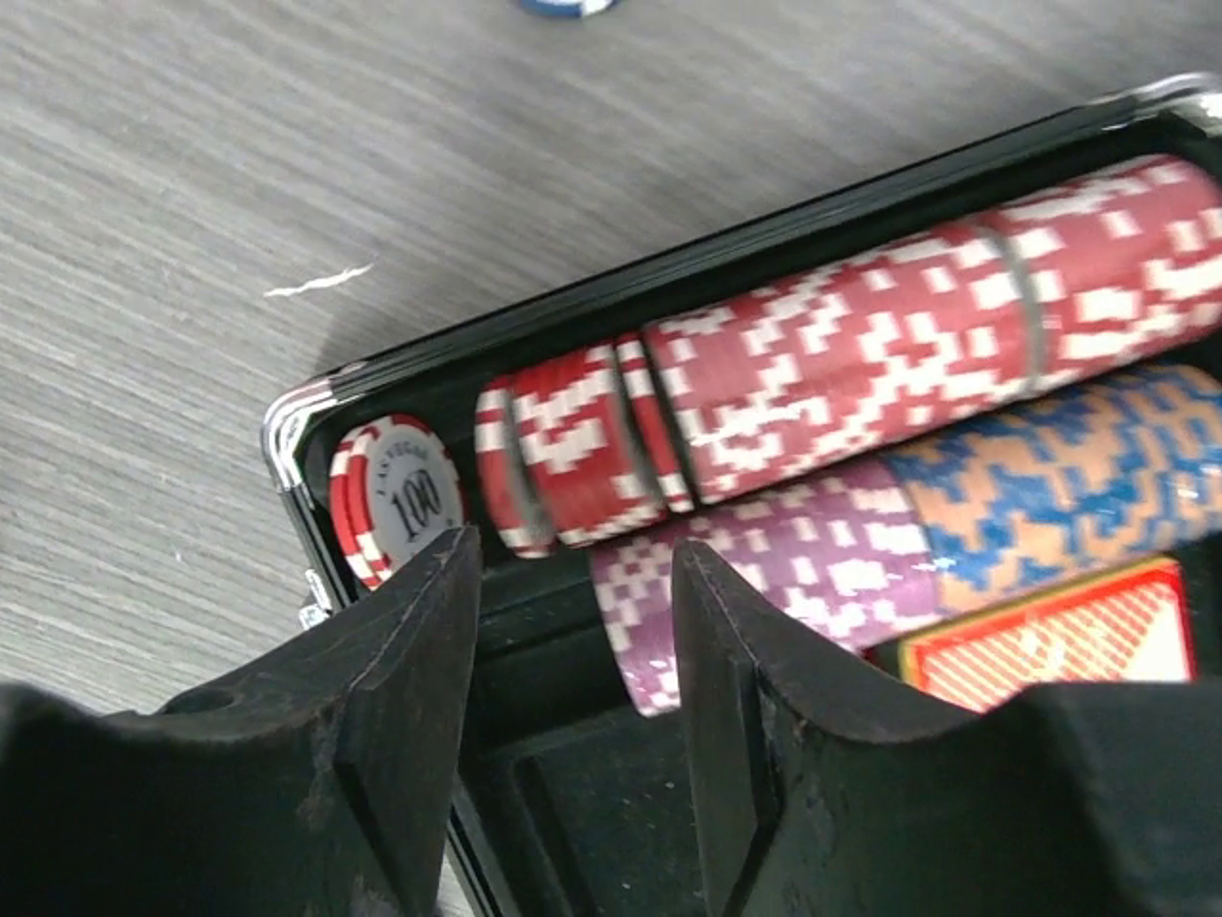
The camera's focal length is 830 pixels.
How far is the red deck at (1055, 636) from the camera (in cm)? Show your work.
Actual size ~ 6.8 cm
Edge pixels: (900, 660), (1184, 618)
Size in the image = sqrt((1184 - 900)**2 + (660 - 618)**2) = 287 px
Distance = focal length * actual size / size in the image = 830 * 6.8 / 287 = 19.7 cm
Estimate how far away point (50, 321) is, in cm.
19.5
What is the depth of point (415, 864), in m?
0.097
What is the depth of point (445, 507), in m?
0.186
